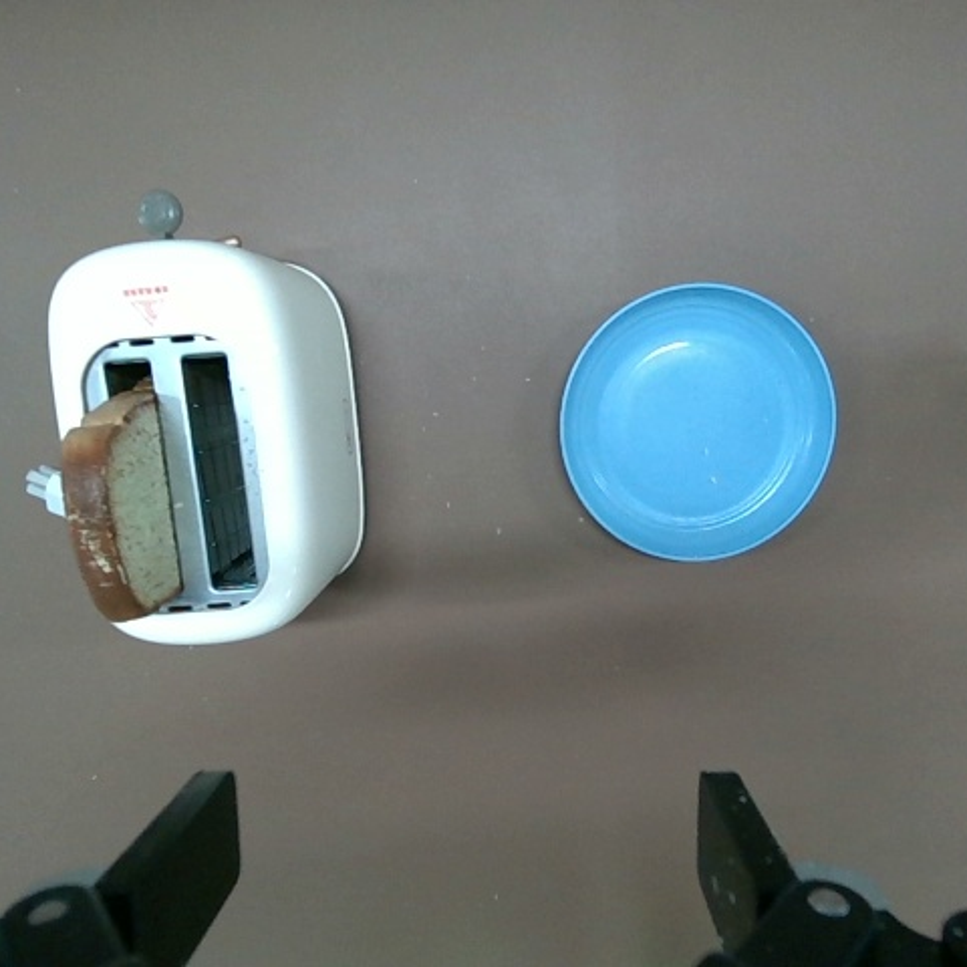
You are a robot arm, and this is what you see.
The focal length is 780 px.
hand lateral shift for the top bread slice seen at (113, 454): 17.9 centimeters left
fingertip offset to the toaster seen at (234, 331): 14.0 centimeters left, 12.5 centimeters up and 25.7 centimeters forward
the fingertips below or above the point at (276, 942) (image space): above
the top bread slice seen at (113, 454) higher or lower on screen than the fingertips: higher
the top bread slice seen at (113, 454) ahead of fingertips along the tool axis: 20.3 centimeters
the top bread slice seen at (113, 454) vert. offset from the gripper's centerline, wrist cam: 6.2 centimeters up
